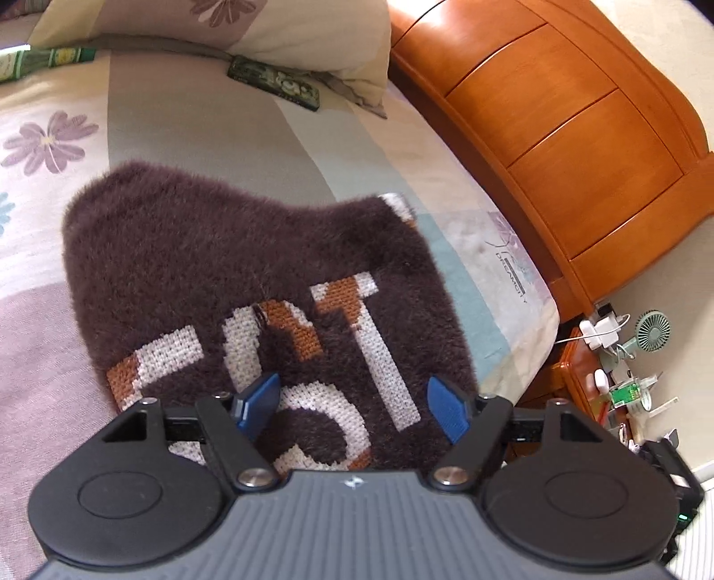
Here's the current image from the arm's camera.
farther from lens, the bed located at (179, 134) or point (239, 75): Point (239, 75).
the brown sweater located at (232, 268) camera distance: 0.167 metres.
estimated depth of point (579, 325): 0.620 metres.
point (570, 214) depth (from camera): 0.597 metres.
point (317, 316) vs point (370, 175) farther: Point (370, 175).
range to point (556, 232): 0.626 metres.
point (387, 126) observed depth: 0.568 metres.
